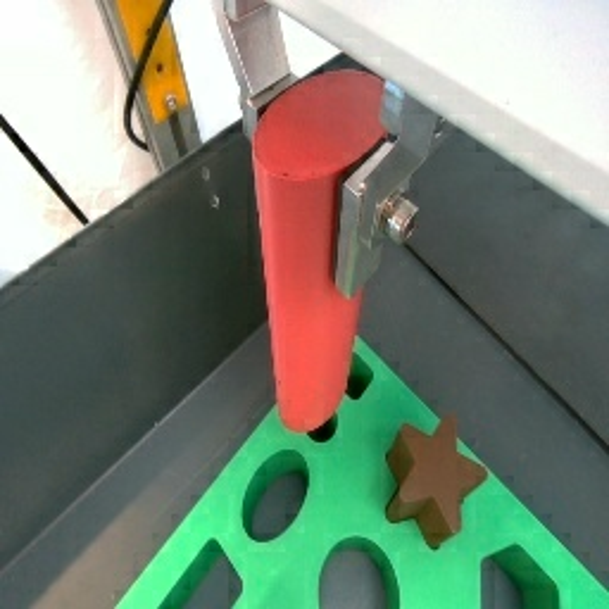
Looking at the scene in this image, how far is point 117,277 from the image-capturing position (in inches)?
10.79

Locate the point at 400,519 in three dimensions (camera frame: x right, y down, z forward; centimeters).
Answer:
(7.0, 10.9, 24.9)

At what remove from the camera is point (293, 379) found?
0.19 meters

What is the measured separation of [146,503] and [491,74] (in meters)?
0.34

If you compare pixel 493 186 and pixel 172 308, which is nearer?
pixel 172 308

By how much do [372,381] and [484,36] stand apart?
25.2 cm

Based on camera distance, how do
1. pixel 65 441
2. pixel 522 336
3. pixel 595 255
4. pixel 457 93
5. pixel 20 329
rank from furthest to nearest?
1. pixel 522 336
2. pixel 595 255
3. pixel 65 441
4. pixel 20 329
5. pixel 457 93

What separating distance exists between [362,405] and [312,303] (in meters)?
0.16

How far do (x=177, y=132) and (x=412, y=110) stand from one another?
0.27 meters

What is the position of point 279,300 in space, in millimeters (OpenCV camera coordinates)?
(-7, -1, 153)

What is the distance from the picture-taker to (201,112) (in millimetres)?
354

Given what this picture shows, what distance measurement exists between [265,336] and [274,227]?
25.5 centimetres

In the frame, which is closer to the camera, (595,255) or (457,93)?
(457,93)

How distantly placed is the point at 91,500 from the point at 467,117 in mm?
356

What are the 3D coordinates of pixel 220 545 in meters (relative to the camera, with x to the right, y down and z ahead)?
(-0.059, 0.137, 0.279)

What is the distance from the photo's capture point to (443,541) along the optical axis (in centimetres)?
22.7

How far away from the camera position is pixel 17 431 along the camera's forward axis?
0.875ft

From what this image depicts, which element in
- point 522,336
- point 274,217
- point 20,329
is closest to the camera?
point 274,217

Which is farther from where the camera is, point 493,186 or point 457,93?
point 493,186

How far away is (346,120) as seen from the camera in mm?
121

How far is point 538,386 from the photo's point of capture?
0.35m

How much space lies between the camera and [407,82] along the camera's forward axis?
0.251ft

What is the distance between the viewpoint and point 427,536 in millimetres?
244
